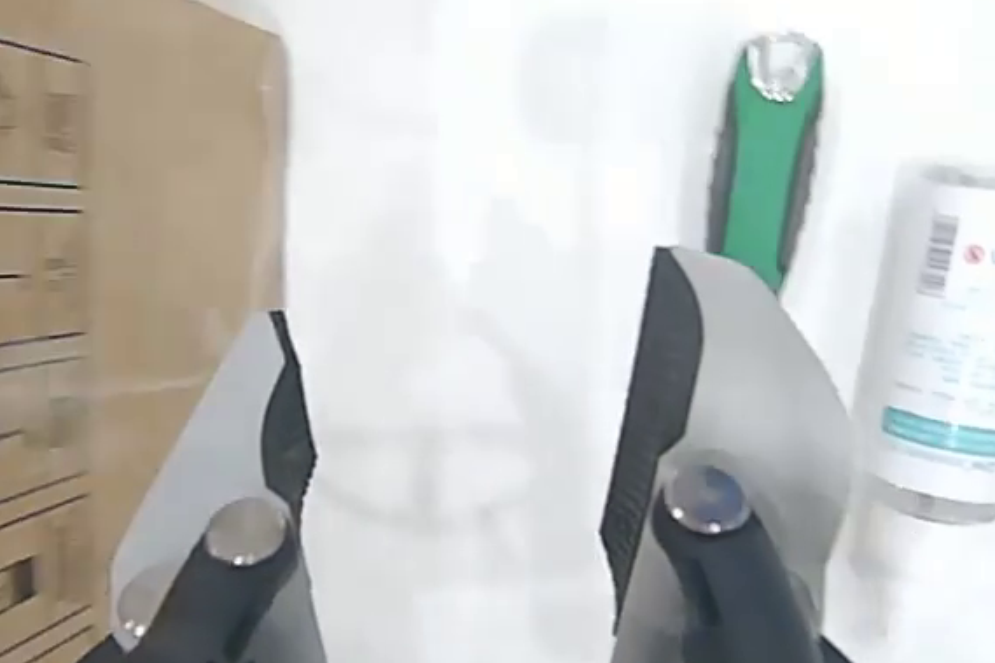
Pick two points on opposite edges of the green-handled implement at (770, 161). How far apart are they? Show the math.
Real size ≈ 2.6 cm
Opposite edges: (718, 154), (811, 168)
Apparent size = √((811 - 718)² + (168 - 154)²) = 94 px
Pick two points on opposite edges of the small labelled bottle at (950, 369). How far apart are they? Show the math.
Real size ≈ 9.5 cm
Opposite edges: (921, 519), (991, 169)
Apparent size = √((991 - 921)² + (519 - 169)²) = 357 px
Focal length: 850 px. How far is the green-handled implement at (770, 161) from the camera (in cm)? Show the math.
Distance from the camera = focal length · real size / apparent size = 850 · 2.6 / 94 = 23.5 cm
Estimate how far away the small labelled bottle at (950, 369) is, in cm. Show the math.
Distance from the camera = focal length · real size / apparent size = 850 · 9.5 / 357 = 22.6 cm
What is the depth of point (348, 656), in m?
0.331
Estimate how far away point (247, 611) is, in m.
0.080
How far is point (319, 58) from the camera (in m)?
0.306
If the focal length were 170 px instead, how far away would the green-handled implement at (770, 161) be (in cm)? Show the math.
Distance from the camera = focal length · real size / apparent size = 170 · 2.6 / 94 = 4.7 cm
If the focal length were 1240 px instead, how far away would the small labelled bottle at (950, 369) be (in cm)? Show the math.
Distance from the camera = focal length · real size / apparent size = 1240 · 9.5 / 357 = 33.0 cm
